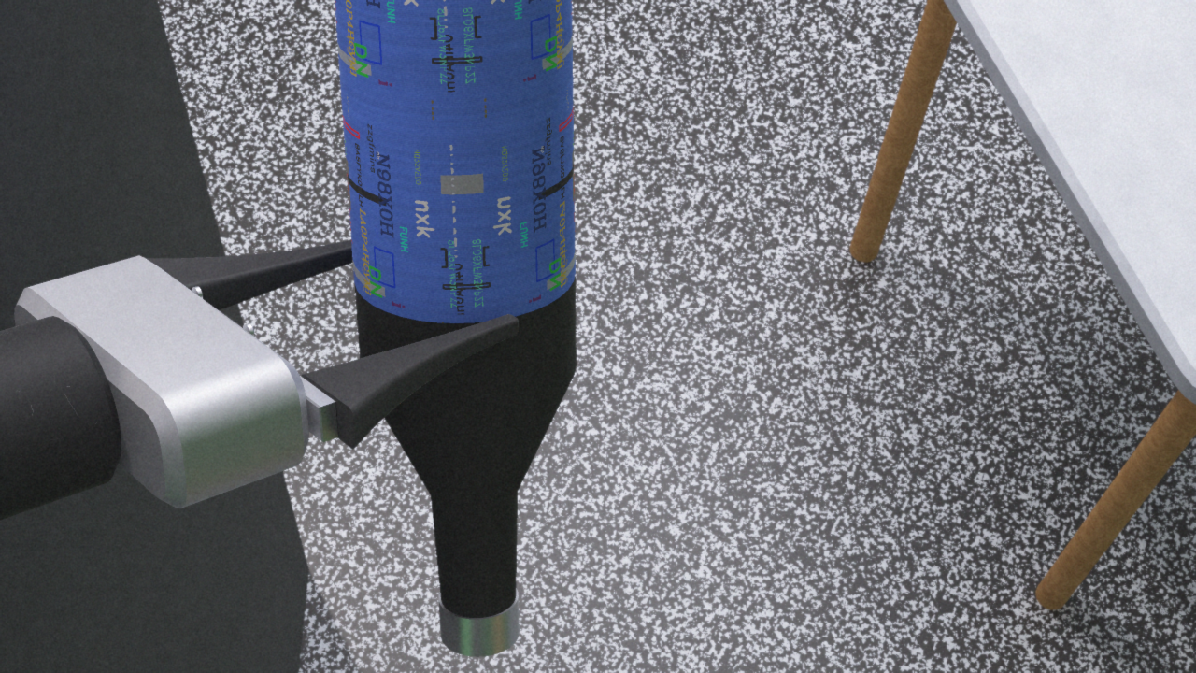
Work out whether the point at <76, 283> or the point at <462, 608> is the more distant one. Answer: the point at <462, 608>
How far would I have to move to get from the bottle seen at <465, 258> to the point at <512, 498> in a straight line? Answer: roughly 11.4 cm
Compute the depth of the point at <457, 529> in camera coordinates. Answer: roughly 70.5 cm
